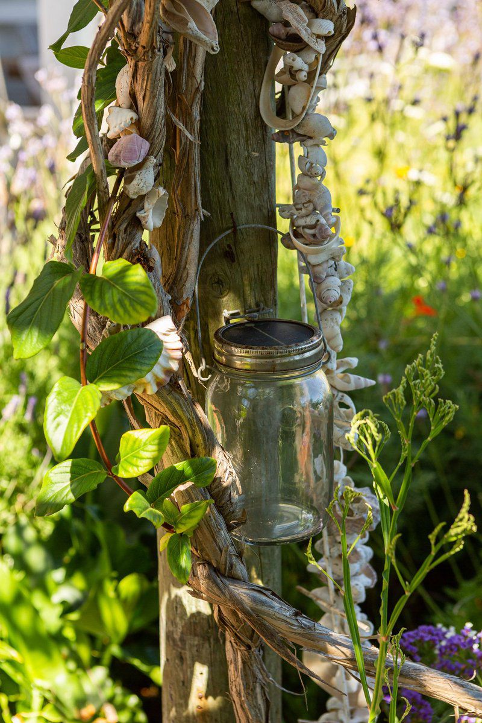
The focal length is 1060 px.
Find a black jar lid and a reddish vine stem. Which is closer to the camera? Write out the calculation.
Black jar lid: at (268, 346), depth ≈ 81.7 cm
Reddish vine stem: at (83, 335), depth ≈ 71.1 cm
Depths: 71.1 < 81.7
Answer: reddish vine stem
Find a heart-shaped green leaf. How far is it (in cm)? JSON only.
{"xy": [42, 309], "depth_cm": 68.8}
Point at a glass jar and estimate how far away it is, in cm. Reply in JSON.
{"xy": [275, 425], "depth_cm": 86.7}
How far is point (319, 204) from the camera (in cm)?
88.1
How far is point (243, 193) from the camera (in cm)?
88.8
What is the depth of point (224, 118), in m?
0.861
